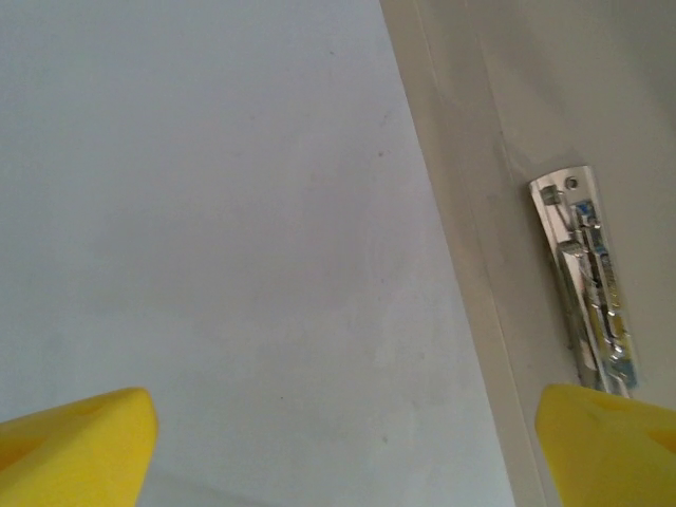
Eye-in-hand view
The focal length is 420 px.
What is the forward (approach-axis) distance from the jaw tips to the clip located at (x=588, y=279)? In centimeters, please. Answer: 8.7 centimeters forward.
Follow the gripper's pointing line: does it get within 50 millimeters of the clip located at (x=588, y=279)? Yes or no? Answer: no
